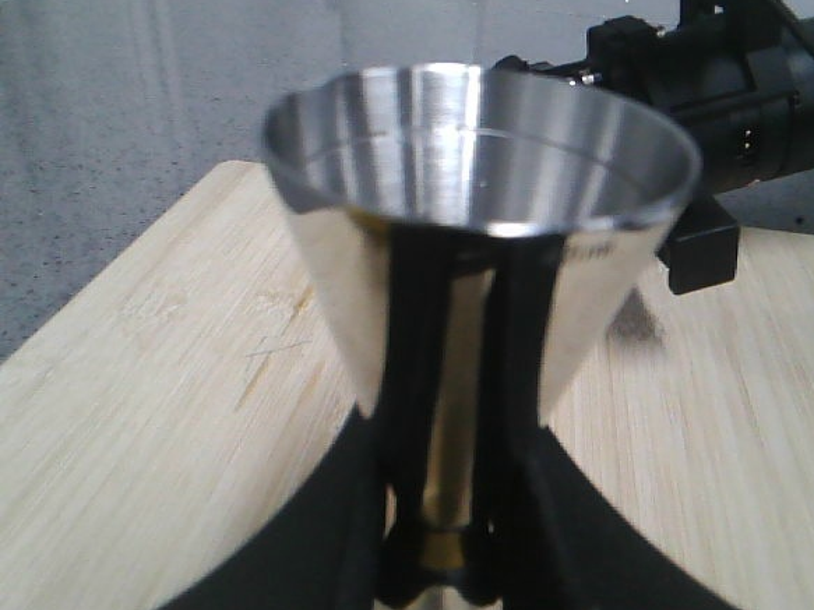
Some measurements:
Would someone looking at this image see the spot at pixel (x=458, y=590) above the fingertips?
no

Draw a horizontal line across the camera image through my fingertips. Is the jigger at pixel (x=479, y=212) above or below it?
above

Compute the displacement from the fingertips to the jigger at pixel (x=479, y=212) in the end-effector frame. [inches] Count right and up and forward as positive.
[+0.2, +1.7, -0.1]

